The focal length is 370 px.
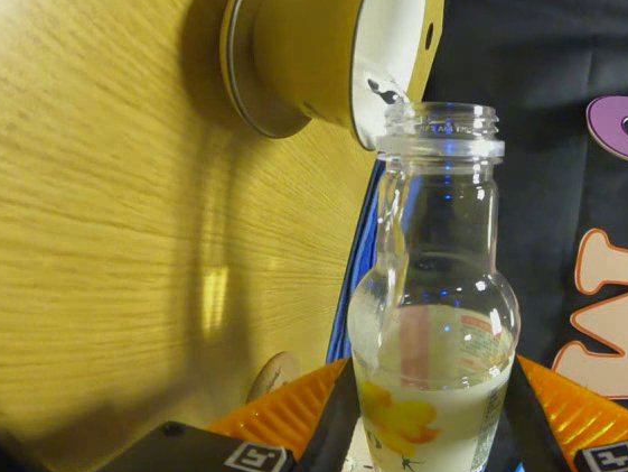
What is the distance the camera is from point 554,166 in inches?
18.62

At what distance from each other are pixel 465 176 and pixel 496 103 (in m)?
0.58

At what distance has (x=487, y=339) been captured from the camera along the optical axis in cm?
8.5

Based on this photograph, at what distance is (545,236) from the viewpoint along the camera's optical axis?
466mm

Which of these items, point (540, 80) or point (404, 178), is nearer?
point (404, 178)

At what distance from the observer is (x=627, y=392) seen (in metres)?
0.36

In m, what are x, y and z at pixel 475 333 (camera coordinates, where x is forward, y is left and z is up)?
(0.085, -0.041, -0.031)

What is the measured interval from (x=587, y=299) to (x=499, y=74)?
48.8cm

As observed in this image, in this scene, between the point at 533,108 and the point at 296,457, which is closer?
the point at 296,457

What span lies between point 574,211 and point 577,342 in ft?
0.81

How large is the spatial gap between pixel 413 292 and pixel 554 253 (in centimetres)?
50.0

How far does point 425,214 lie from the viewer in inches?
3.37

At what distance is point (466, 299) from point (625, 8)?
0.80 metres

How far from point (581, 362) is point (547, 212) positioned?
0.29m

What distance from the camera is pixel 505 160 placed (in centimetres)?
50.9

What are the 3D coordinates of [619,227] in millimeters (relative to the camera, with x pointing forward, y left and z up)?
(413, -479, 6)

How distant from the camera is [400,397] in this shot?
0.09 m

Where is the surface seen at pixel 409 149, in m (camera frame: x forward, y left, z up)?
(0.081, -0.022, 0.024)

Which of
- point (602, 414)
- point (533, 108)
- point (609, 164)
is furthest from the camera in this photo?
point (533, 108)

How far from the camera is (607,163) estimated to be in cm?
43.3

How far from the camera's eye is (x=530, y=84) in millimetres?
502

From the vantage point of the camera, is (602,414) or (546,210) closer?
(602,414)

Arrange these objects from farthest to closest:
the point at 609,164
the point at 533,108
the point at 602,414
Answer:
1. the point at 533,108
2. the point at 609,164
3. the point at 602,414
